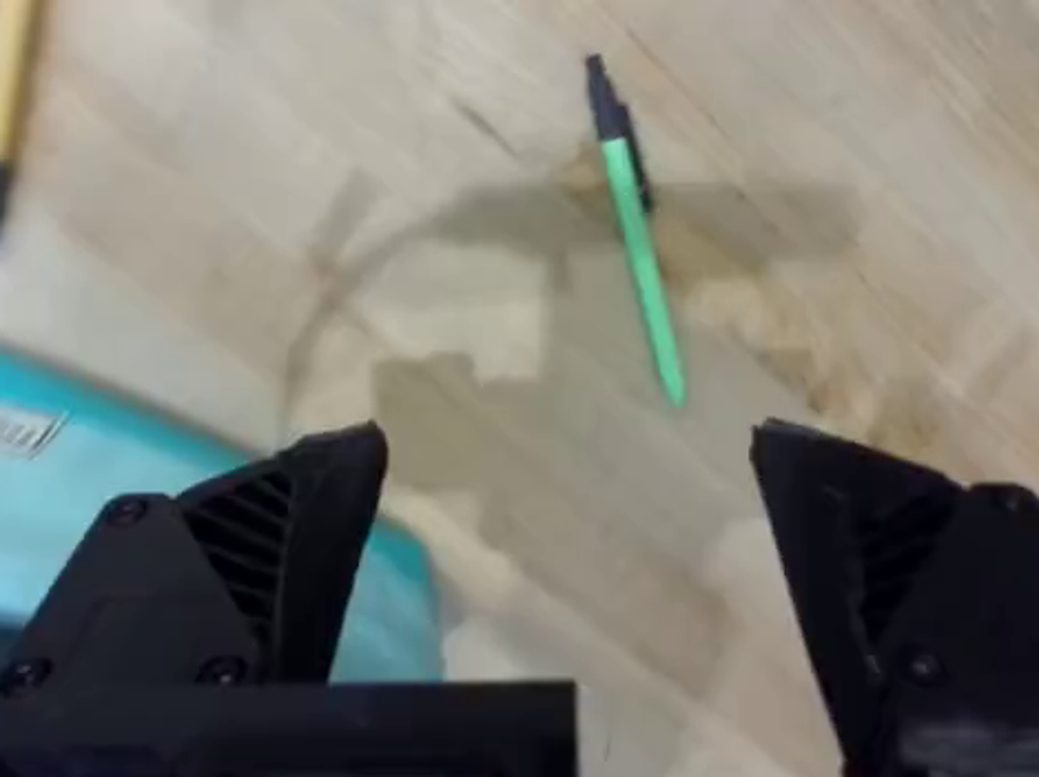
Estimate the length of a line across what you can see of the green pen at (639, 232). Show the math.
Physical span ≈ 14.5 cm
Edges: (596, 57), (682, 402)
Apparent span = √((682 − 596)² + (402 − 57)²) = 356 px
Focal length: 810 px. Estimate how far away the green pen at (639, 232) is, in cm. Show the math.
Depth = focal length × physical span / apparent span = 810 × 14.5 / 356 = 33.0 cm
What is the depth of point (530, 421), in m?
0.348
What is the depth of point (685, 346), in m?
0.348
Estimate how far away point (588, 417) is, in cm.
35.0
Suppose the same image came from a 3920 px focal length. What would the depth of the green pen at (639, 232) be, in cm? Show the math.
Depth = focal length × physical span / apparent span = 3920 × 14.5 / 356 = 159.7 cm
